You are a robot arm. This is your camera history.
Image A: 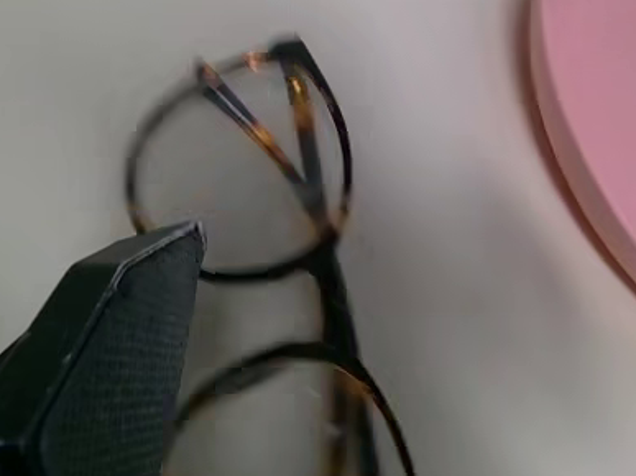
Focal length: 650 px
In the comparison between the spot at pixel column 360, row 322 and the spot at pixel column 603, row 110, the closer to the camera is the spot at pixel column 360, row 322.
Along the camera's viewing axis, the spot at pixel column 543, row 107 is 7.7in out.
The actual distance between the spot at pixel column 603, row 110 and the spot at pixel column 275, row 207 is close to 5.2in.
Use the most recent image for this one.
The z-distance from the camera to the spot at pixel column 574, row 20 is 8.9in.
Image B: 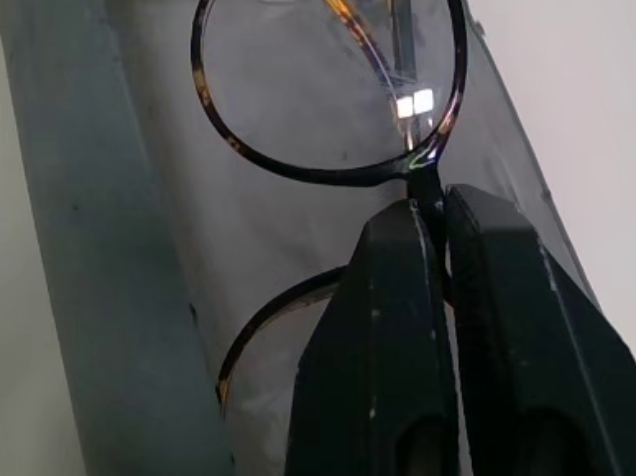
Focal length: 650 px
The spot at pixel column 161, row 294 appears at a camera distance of 3.8in.
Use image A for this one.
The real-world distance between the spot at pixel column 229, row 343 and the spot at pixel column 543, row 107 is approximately 4.8in.
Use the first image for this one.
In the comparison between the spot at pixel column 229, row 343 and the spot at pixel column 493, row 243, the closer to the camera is the spot at pixel column 229, row 343.
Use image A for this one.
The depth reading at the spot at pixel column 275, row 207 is 6.3in.
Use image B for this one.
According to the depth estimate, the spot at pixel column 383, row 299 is 2.7in from the camera.
